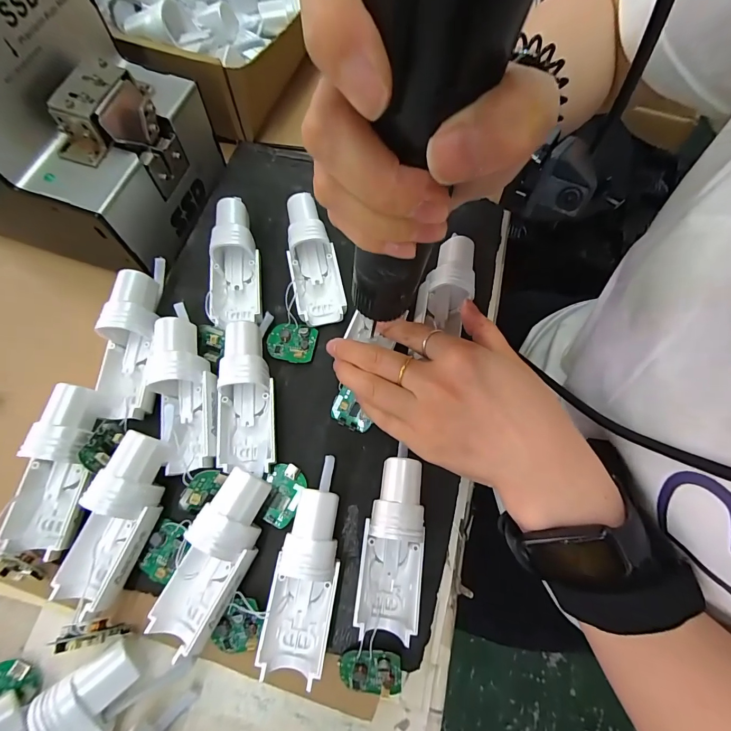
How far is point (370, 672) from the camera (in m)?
0.202
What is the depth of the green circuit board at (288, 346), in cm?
26.7
